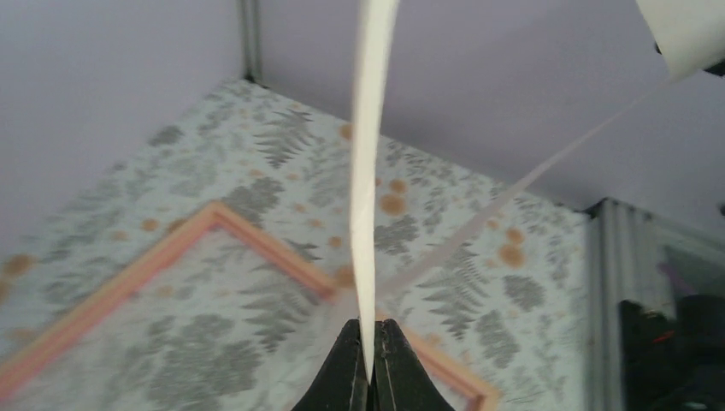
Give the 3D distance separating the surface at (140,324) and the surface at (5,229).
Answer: Roughly 20.1 cm in a straight line.
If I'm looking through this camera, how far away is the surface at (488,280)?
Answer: Approximately 52.6 cm.
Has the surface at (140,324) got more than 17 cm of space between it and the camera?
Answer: yes
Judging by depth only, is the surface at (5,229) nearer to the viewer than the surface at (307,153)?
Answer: yes
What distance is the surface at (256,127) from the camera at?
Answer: Depth: 64.4 cm.
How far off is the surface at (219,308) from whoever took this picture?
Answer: Maybe 44.0 cm.
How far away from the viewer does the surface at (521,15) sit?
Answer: It's roughly 52.4 cm from the lens.
